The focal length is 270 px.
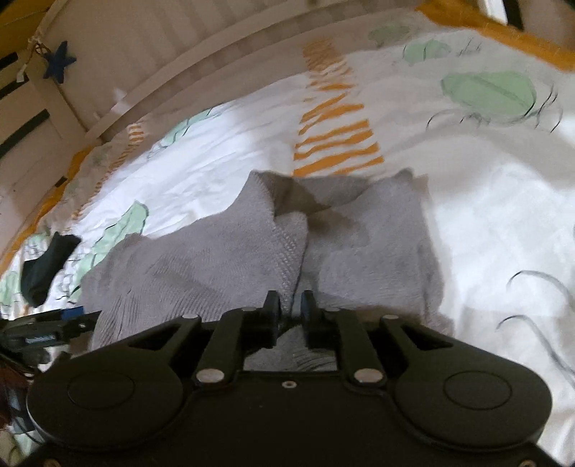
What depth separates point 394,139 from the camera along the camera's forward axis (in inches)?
9.39

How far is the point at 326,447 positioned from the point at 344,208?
0.157 metres

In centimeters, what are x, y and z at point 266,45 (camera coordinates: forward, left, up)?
(78.5, 9.3, 68.8)

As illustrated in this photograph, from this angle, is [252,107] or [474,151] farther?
[252,107]

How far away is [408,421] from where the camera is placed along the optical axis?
0.041m

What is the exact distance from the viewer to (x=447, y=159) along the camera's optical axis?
0.608 ft

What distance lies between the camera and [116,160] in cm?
89.2

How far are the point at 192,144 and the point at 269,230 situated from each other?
44.8cm

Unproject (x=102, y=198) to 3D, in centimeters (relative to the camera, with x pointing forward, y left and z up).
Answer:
(64.6, 55.7, 11.6)

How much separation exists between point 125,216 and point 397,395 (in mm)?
561

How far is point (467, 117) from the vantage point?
0.209 metres

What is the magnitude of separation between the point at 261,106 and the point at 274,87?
0.110 metres

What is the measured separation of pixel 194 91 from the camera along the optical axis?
2.923 feet

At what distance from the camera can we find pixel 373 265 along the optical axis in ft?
0.447

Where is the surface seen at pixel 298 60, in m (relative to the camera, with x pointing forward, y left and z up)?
(0.646, -0.017, 0.499)

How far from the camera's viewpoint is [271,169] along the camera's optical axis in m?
0.314

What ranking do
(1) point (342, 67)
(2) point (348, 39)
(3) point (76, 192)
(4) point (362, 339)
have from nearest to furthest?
1. (4) point (362, 339)
2. (1) point (342, 67)
3. (2) point (348, 39)
4. (3) point (76, 192)

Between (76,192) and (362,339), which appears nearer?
(362,339)

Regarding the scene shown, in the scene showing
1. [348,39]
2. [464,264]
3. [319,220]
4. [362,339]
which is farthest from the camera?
[348,39]

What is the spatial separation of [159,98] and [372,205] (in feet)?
3.786

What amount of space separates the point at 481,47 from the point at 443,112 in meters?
0.284

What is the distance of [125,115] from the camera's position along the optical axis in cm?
100.7

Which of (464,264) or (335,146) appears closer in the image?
(464,264)
